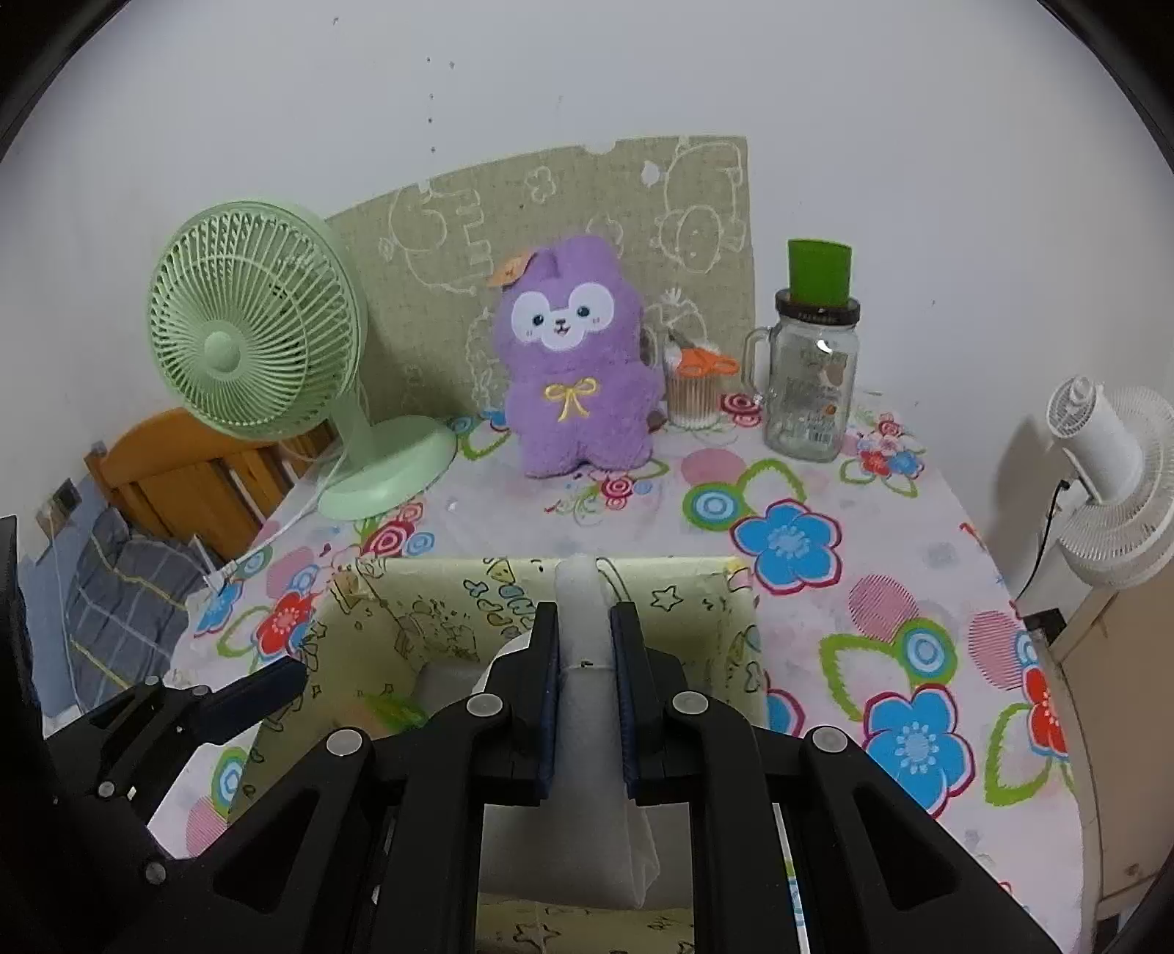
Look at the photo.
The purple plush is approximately 11.6 cm in width.
